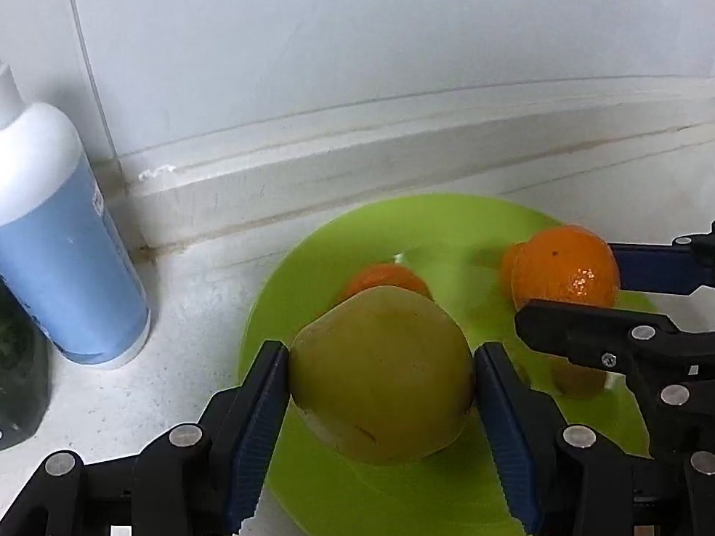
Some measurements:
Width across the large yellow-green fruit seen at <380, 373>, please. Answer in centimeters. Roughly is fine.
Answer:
5 centimeters
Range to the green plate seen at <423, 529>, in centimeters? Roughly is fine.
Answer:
15 centimeters
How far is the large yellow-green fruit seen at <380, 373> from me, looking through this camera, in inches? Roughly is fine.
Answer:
4 inches
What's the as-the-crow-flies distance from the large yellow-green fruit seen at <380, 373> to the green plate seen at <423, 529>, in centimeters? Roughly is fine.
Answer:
10 centimeters
